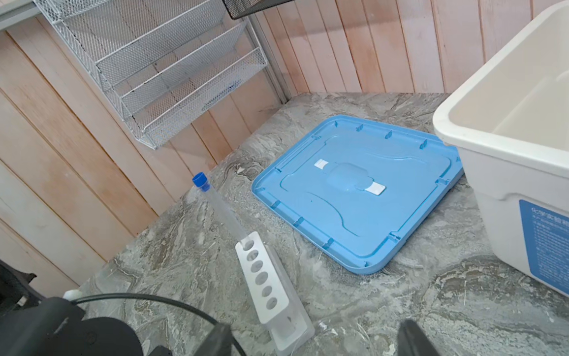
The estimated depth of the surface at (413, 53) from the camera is 59.8 centimetres.
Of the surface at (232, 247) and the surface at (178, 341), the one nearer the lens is the surface at (178, 341).
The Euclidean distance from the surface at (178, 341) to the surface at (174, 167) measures 46.1 centimetres.
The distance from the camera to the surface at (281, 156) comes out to 71.0 centimetres.
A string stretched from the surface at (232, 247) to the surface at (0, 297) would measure 34.4 centimetres.
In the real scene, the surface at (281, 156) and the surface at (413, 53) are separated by 33.0 centimetres, point to point.
